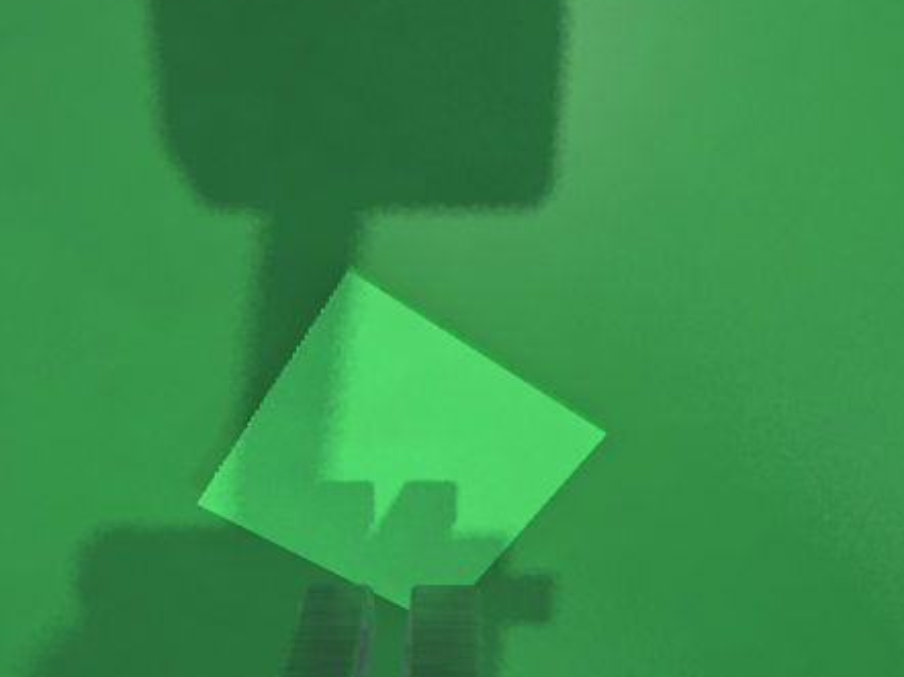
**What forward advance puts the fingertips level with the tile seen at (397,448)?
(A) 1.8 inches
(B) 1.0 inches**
(A)

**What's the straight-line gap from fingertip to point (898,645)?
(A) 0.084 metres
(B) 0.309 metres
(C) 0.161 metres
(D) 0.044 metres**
(C)

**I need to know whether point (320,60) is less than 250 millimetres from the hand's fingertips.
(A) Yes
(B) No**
(A)

